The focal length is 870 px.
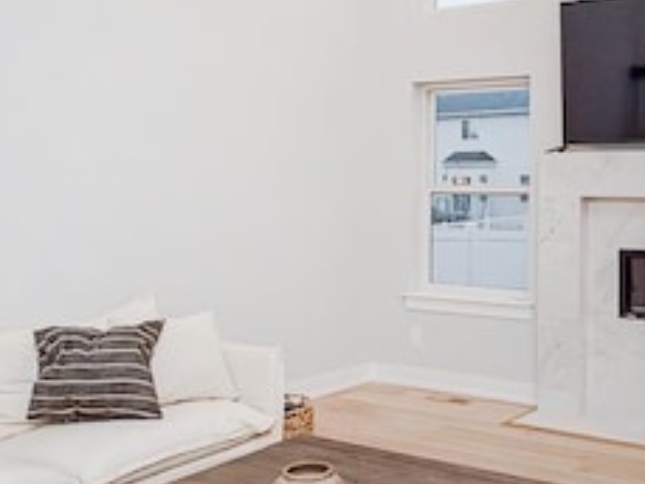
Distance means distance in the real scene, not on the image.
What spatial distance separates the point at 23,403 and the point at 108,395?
32cm

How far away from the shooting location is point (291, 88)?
5261mm

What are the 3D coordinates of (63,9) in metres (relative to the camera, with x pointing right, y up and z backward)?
(-1.17, 1.09, -4.18)

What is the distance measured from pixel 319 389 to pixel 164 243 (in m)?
1.51

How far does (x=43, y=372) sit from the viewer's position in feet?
12.0

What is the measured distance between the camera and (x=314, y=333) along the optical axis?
5501mm

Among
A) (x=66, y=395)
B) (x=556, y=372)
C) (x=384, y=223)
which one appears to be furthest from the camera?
(x=384, y=223)

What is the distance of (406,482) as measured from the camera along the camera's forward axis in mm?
2705

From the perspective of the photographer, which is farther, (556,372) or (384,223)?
(384,223)

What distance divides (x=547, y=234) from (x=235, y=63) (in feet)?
6.66

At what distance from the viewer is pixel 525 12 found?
16.5 feet

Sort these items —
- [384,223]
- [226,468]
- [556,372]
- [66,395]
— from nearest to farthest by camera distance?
[226,468] < [66,395] < [556,372] < [384,223]

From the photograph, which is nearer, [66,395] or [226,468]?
[226,468]

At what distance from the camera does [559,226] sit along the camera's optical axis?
484 cm

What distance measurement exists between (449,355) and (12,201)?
9.09 feet

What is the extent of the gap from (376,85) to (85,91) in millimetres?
2125

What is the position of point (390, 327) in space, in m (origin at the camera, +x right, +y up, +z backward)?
(0.48, -0.56, -5.80)

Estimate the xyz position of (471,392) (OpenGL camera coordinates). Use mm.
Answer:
(955, -937, -5407)

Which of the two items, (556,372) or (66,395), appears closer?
(66,395)

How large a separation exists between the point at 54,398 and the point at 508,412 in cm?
256

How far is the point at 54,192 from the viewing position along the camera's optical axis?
4.19 metres

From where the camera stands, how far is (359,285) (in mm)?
5817

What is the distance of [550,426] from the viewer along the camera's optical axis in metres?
4.63
